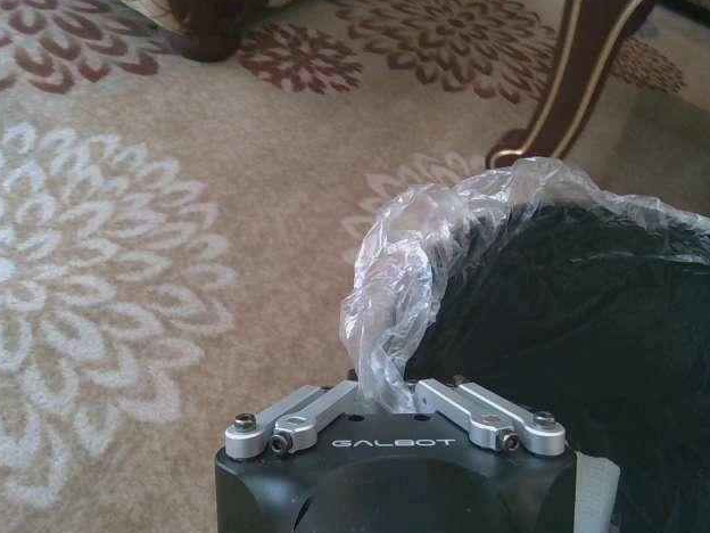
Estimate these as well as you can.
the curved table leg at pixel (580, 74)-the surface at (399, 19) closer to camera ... the curved table leg at pixel (580, 74)
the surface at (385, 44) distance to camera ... 34.0 in
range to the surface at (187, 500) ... 13.9 in
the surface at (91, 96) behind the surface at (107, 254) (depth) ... 5.3 in
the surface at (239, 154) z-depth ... 23.6 in
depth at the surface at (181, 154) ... 22.7 in
